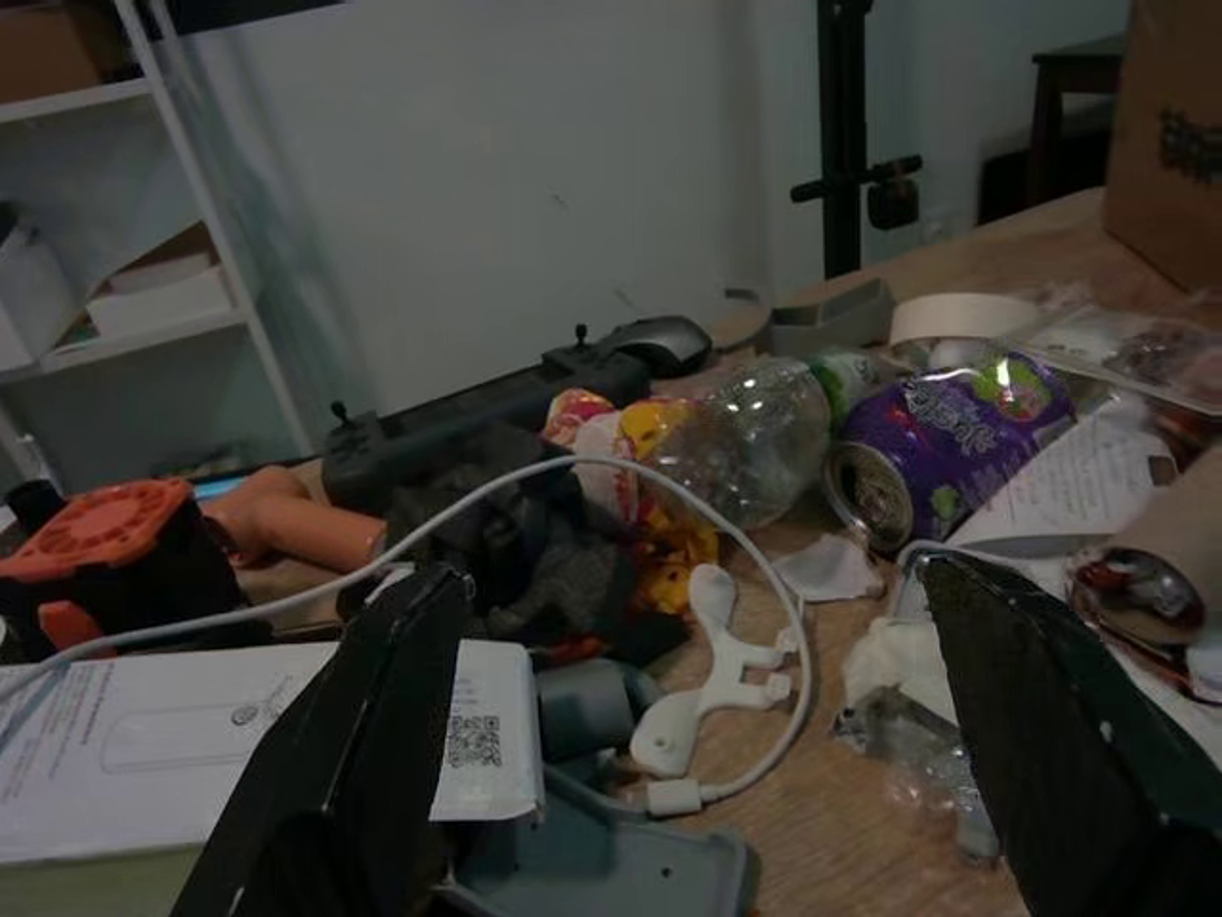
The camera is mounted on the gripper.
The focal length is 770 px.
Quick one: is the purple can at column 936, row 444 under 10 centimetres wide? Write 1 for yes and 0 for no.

1

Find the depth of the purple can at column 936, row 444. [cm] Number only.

30.8

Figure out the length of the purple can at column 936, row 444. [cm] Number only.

10.5

